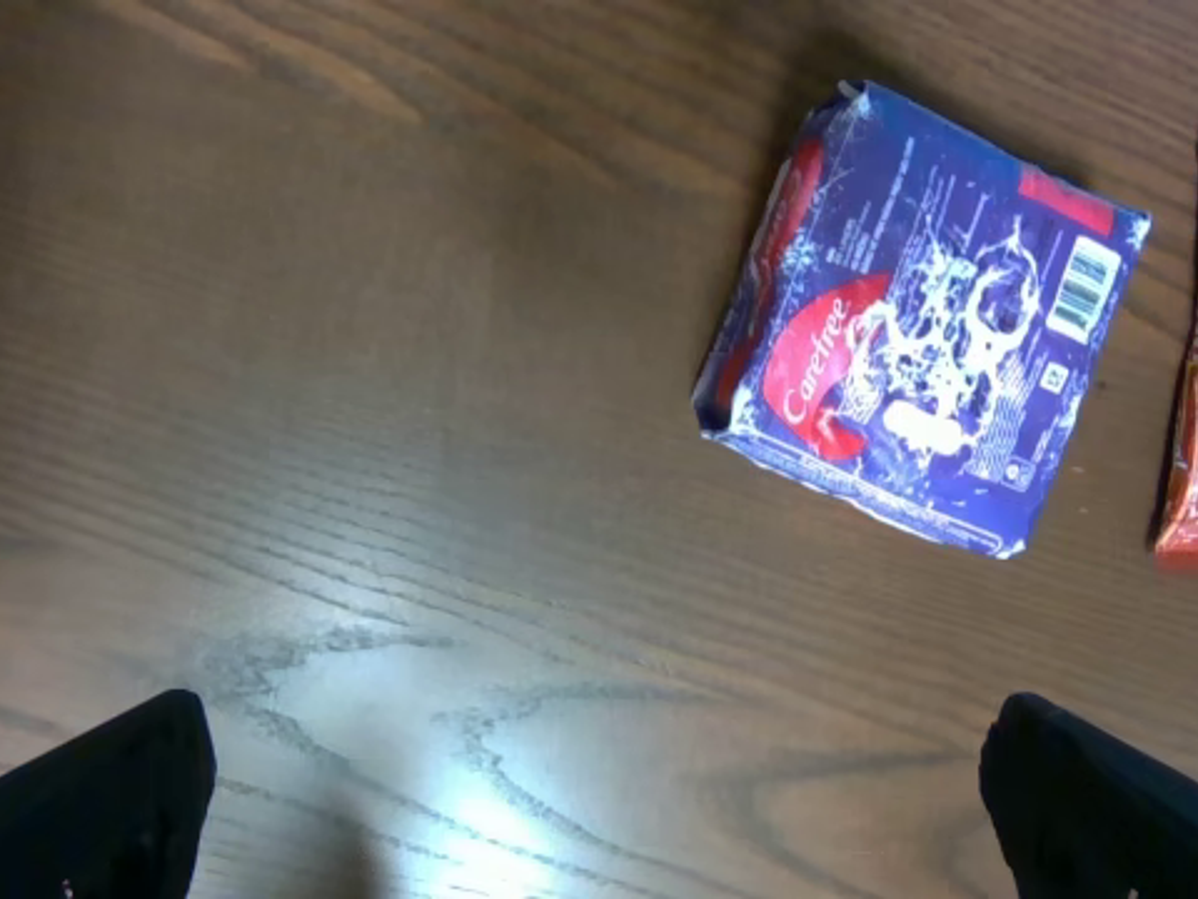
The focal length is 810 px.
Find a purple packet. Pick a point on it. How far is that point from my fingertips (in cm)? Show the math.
Where the fingertips would meet: pixel (588, 738), depth ≈ 9.5 cm
Purple packet: pixel (897, 373), depth ≈ 26.1 cm
Forward = object depth - fingertip depth = 26.1 - 9.5 = 16.6 cm
Right of the fingertips ≈ 9.8 cm
Down from the fingertips ≈ -5.9 cm
Total distance = √(forward² + right² + down²) = √(16.6² + 9.8² + (-5.9)²) = 20.2 cm
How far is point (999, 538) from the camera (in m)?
0.281
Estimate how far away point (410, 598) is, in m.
0.309
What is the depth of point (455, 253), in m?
0.298
